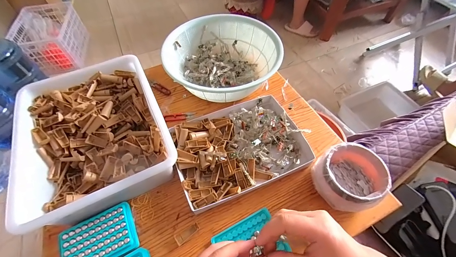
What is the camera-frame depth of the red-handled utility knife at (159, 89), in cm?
65.1
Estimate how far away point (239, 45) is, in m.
0.575
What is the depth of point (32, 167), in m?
0.439
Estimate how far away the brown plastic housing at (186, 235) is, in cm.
42.2
